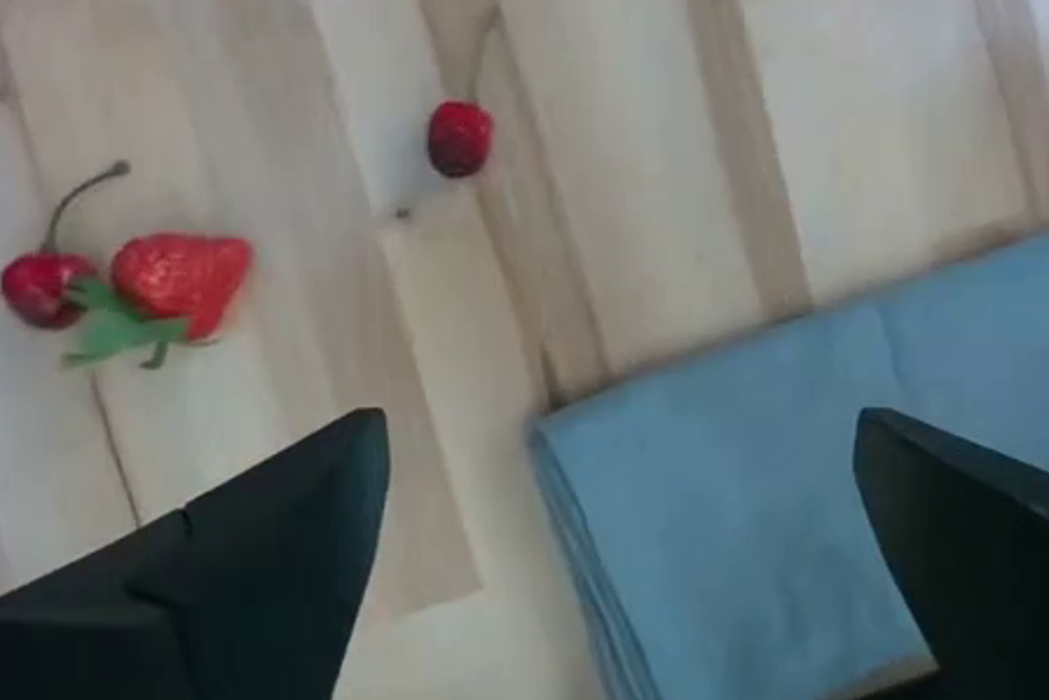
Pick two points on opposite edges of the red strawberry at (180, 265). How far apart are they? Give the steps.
Physical size ≈ 2.5 cm
Edge pixels: (153, 316), (196, 236)
Size in the image = √((196 − 153)² + (316 − 236)²) = 91 px
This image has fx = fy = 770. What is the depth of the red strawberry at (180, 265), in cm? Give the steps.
Depth = focal length × physical size / size in the image = 770 × 2.5 / 91 = 21.2 cm
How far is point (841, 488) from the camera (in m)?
0.254
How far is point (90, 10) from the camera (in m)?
0.219
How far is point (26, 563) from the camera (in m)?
0.230
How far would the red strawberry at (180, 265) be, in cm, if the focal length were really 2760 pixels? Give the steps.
Depth = focal length × physical size / size in the image = 2760 × 2.5 / 91 = 75.8 cm
